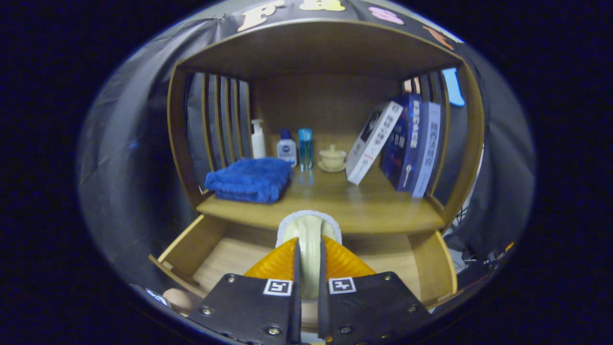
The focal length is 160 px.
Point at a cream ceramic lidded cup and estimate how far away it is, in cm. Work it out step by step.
Position in the image: (332, 157)
Edges: (318, 157), (344, 159)
Size in pixels = sqrt((344 - 318)**2 + (159 - 157)**2) = 26 px
Physical size ~ 7.5 cm
Distance from the camera = focal length * physical size / size in pixels = 160 * 7.5 / 26 = 46.2 cm
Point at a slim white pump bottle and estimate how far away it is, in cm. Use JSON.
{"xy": [258, 139], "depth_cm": 46.7}
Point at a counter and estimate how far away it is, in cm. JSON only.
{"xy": [363, 211], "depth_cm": 28.6}
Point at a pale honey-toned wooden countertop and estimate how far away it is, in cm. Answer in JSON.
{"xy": [335, 211], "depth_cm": 29.1}
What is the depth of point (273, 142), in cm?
54.8
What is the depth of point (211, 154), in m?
0.330
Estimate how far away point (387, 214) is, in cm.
27.0
